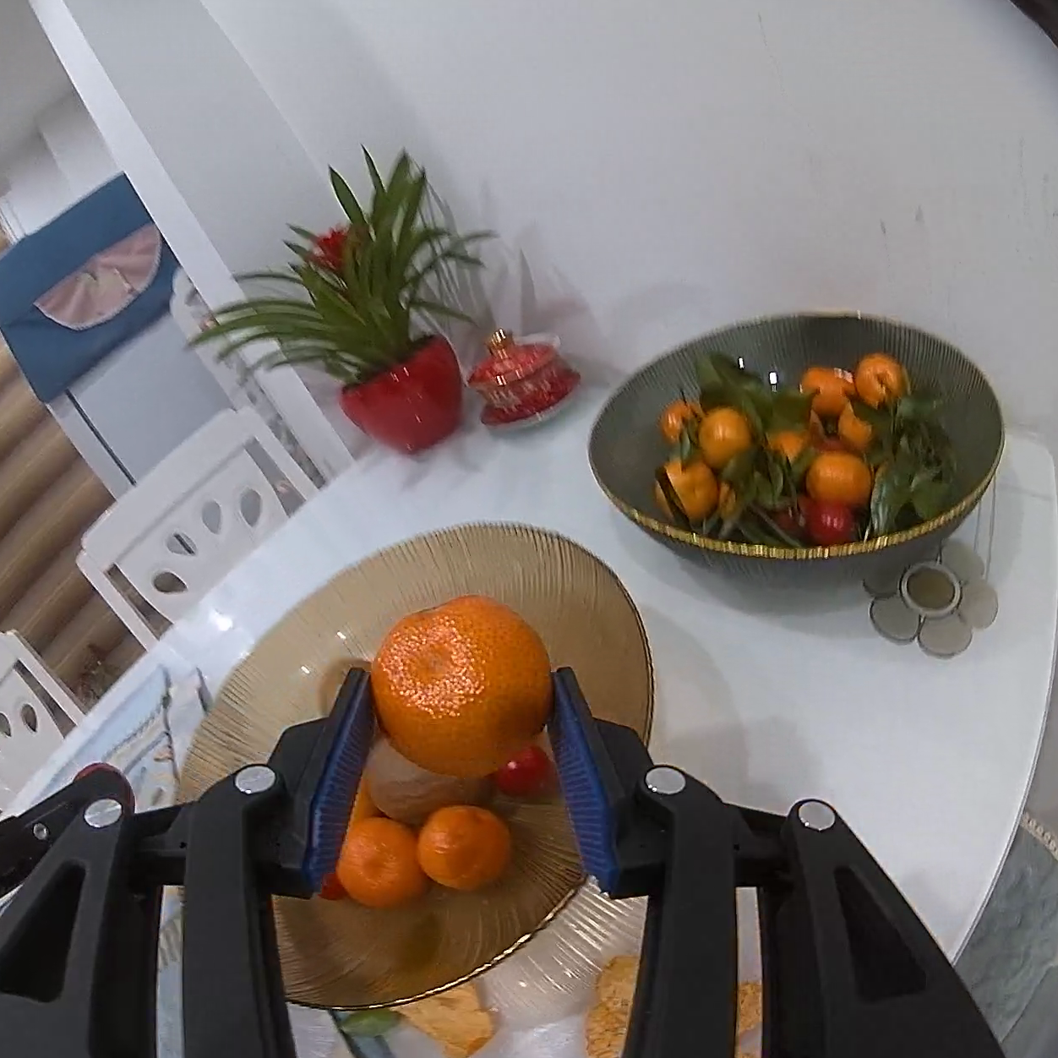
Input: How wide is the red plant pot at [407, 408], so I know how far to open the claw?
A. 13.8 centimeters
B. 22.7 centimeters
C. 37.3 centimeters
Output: A
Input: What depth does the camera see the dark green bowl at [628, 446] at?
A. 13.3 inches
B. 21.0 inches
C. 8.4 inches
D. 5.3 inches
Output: A
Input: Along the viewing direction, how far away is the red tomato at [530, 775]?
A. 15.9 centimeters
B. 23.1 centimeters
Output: B
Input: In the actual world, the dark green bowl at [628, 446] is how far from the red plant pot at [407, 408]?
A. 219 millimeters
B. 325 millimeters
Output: B
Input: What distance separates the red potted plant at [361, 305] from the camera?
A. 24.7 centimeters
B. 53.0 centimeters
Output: B
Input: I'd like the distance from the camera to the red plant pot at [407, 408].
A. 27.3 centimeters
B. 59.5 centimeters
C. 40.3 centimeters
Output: B
